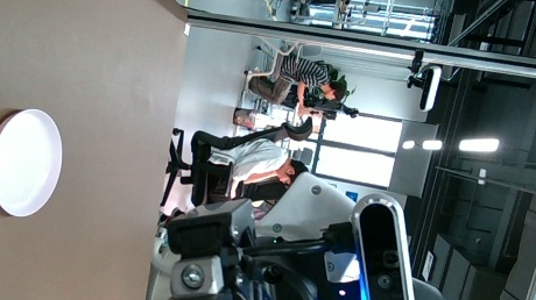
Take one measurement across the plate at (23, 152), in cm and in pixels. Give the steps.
True span ≈ 17.8 cm
Edge pixels: (23, 111), (23, 215)
Span in the image = 215 − 111 = 104 px
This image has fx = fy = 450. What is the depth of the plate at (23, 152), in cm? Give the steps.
Depth = focal length × true span / span in the image = 450 × 17.8 / 104 = 77.0 cm
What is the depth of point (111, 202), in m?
1.121
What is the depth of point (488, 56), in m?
1.296
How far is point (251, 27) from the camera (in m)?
1.436
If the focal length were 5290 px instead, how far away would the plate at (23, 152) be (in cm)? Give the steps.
Depth = focal length × true span / span in the image = 5290 × 17.8 / 104 = 905.4 cm
